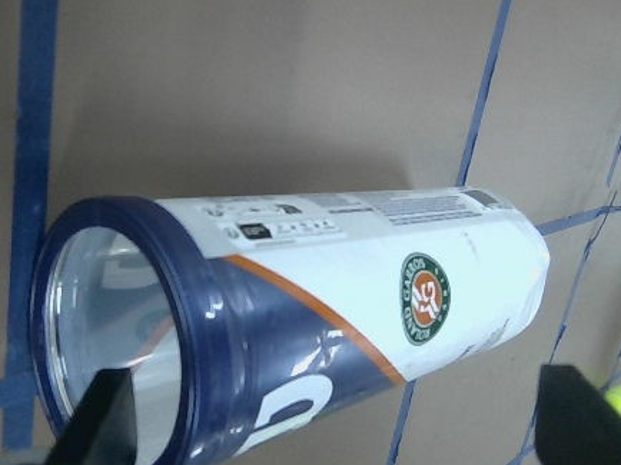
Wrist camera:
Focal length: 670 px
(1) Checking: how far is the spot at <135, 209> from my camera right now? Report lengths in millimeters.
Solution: 162
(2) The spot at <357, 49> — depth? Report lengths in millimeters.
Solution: 266
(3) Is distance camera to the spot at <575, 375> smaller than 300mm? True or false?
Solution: true
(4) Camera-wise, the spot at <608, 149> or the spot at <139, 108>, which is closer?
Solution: spot at <139, 108>
